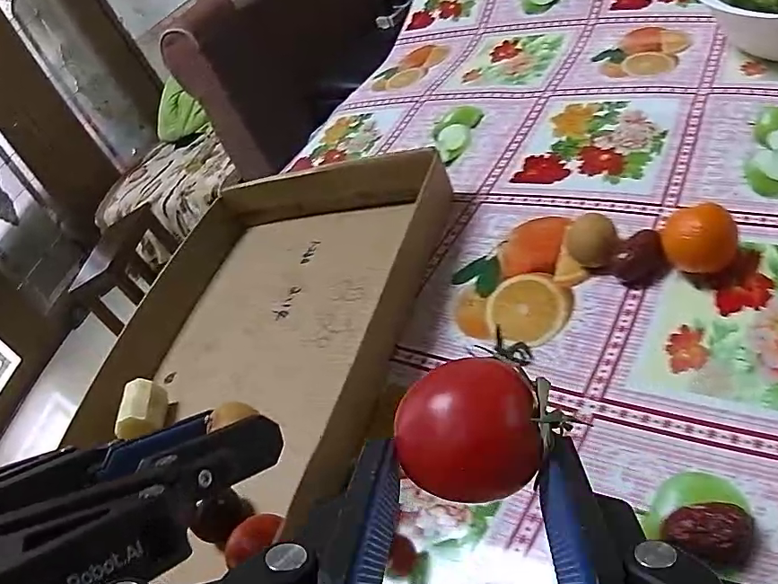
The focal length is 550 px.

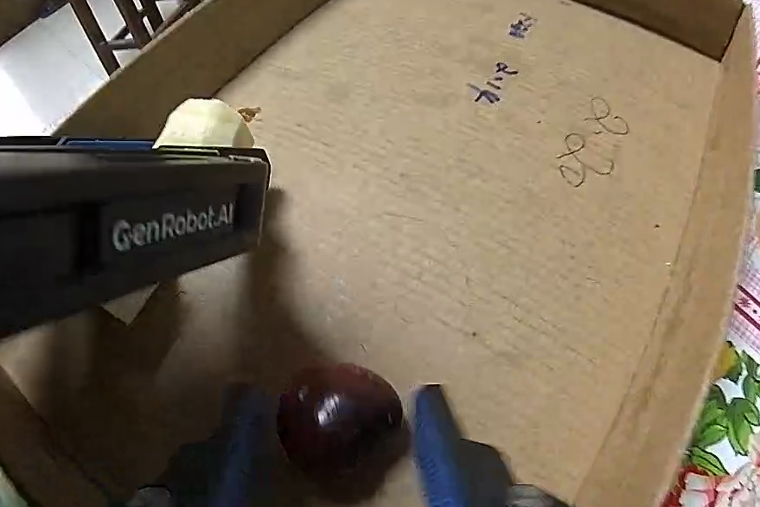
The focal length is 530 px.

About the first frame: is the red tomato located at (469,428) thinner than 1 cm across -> No.
